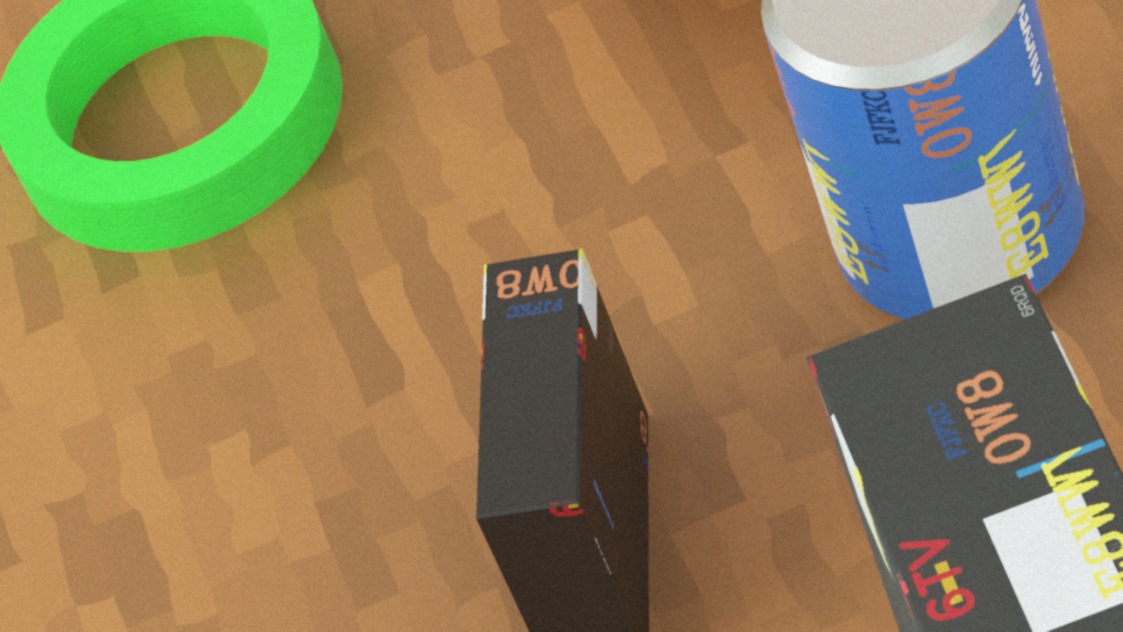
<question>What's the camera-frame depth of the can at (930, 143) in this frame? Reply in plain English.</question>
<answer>The can at (930, 143) appears at a camera distance of 101.3 cm.</answer>
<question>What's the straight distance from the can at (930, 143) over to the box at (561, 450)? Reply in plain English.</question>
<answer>The real-world distance between the can at (930, 143) and the box at (561, 450) is approximately 13.3 cm.</answer>
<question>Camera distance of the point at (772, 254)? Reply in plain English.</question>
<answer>The range from the camera to the point at (772, 254) is 111.2 cm.</answer>
